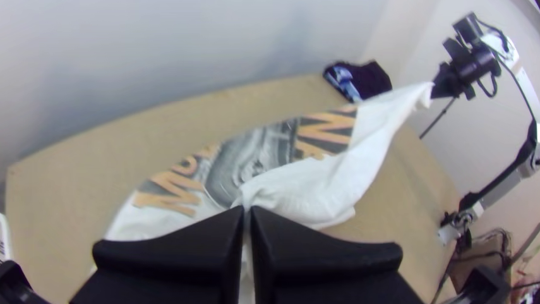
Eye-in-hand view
Query: How much larger is the depth of point column 219, row 88 than that of point column 106, row 92?
Result: 9.9 inches.
Query: Guess how far point column 90, row 98 is from the lens.
Result: 16.1 inches.
Query: I'd like to know which is nearer the camera: point column 103, row 76 or point column 98, row 289.
Result: Point column 98, row 289.
Query: What is the distance between the camera and point column 120, row 172?
Result: 12.9 inches.
Query: How far away does point column 354, row 273 sit from the point where this was shot?
Result: 1.6 inches.
